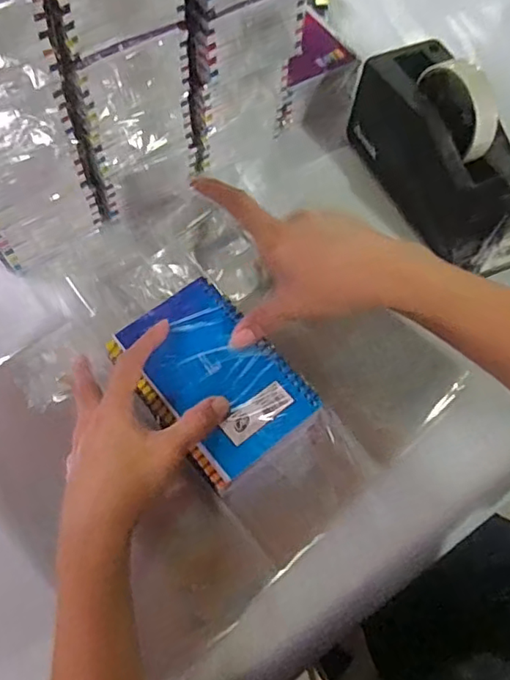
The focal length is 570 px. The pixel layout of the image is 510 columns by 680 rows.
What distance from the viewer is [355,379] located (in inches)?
17.85

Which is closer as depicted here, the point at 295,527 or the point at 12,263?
the point at 295,527

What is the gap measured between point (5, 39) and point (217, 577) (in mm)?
359

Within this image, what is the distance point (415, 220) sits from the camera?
1.702 feet

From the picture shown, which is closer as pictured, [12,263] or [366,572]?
[366,572]

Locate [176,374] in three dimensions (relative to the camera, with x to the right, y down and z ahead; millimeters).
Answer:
(-56, 23, 389)

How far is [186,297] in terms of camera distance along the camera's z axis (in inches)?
16.41

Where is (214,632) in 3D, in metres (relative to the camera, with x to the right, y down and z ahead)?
(-0.028, 0.182, 0.365)

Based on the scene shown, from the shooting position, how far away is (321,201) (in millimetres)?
530

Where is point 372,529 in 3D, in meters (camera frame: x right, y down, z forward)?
(0.079, 0.130, 0.408)

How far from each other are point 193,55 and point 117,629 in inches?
15.06

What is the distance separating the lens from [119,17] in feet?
1.166

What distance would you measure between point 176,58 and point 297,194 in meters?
0.173

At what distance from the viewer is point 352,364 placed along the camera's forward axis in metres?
0.453

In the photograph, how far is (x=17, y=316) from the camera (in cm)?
45.7

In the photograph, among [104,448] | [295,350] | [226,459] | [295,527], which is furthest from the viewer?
[295,350]

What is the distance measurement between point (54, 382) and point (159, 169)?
206mm

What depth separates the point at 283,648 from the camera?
37.3 cm

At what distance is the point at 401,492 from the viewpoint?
1.365 feet

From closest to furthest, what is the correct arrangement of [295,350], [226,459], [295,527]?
[226,459] → [295,527] → [295,350]

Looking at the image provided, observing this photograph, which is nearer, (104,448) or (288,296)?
(104,448)

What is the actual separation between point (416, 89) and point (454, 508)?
13.11 inches

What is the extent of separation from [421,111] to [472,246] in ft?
0.384
